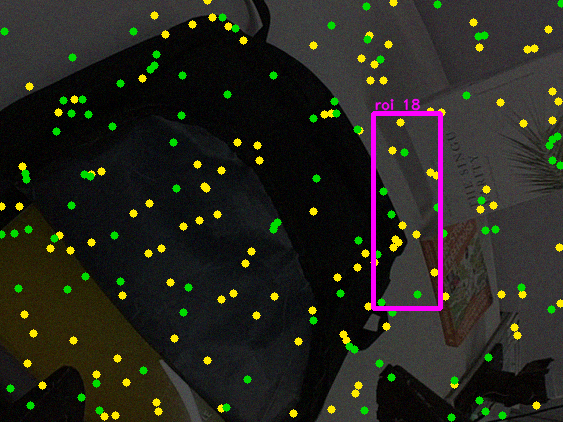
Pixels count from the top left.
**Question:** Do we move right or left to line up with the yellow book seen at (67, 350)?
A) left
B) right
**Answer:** A

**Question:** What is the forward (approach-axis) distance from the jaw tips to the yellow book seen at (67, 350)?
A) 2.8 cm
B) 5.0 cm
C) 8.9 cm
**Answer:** C

